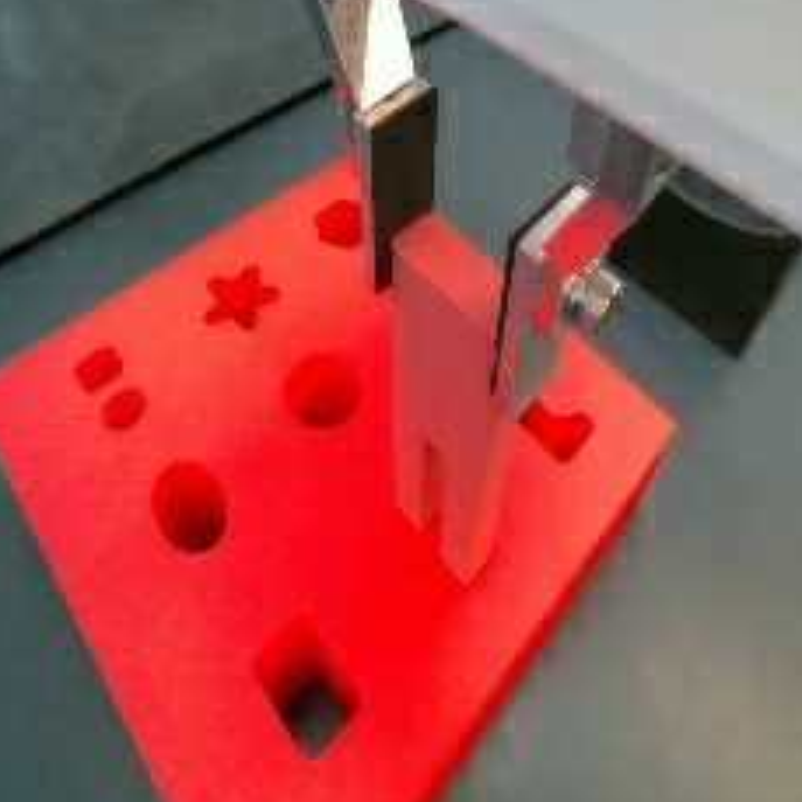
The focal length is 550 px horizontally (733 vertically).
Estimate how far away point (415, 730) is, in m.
0.18
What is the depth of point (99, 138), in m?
0.38
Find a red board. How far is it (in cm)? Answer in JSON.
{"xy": [197, 464], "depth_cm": 22.8}
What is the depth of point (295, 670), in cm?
21.9
